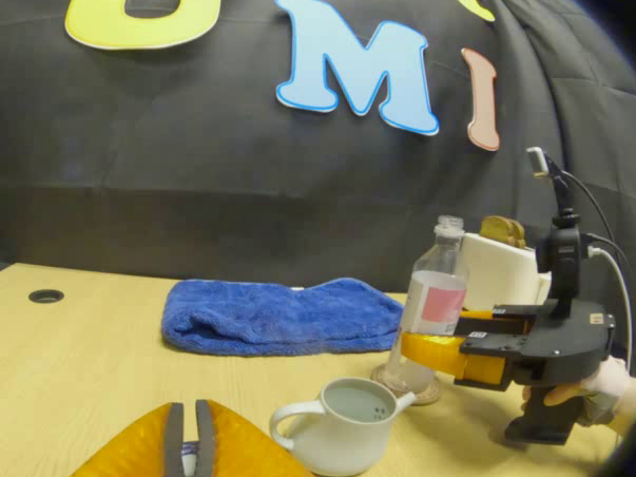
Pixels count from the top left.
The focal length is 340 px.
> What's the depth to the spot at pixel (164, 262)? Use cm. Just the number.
60.1
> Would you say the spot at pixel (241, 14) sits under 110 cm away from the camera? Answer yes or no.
Yes.
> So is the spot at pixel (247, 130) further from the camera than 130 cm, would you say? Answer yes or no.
No.
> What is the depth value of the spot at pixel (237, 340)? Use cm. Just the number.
40.7
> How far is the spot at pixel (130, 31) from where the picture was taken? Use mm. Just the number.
457
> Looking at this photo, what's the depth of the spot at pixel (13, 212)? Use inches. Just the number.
17.5
